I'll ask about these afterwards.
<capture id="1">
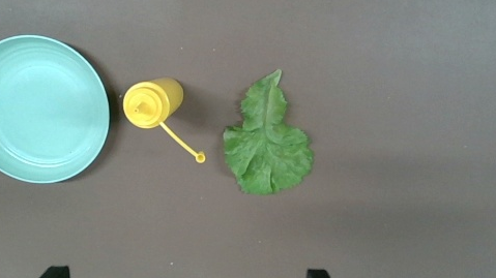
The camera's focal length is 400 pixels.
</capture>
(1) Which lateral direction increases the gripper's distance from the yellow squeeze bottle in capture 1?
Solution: Right
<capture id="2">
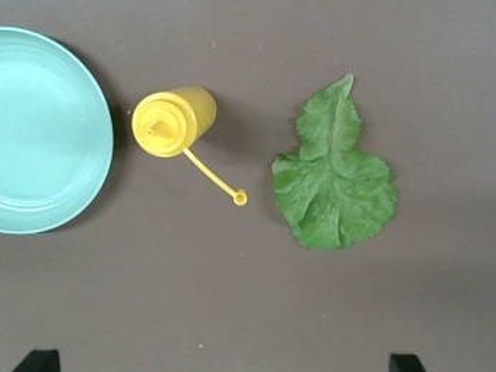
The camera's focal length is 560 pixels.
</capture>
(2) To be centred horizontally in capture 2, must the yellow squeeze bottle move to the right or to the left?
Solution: Right
